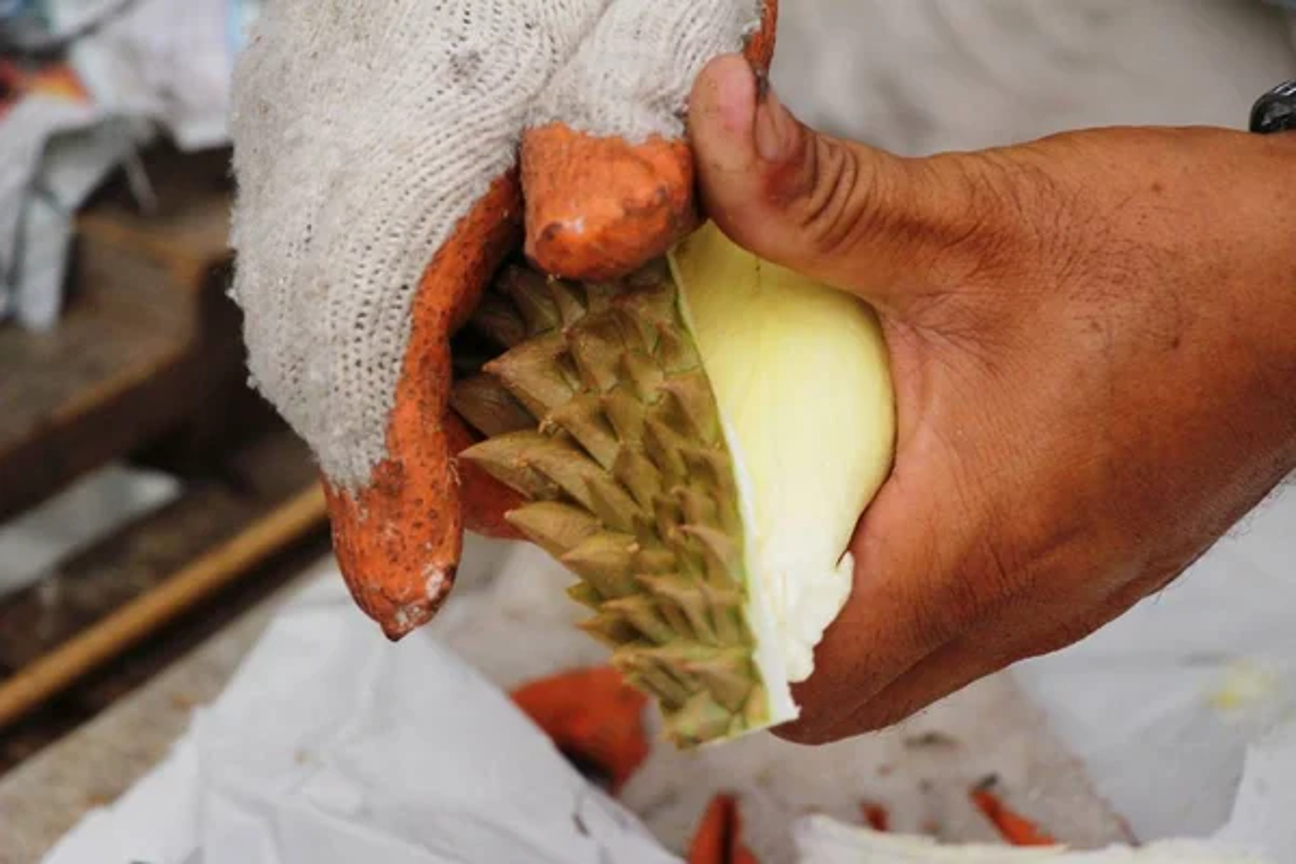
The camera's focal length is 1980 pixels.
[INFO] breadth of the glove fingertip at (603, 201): 30 millimeters
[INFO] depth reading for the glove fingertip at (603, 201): 357 millimeters
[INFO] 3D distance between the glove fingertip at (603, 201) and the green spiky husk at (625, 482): 64 millimeters
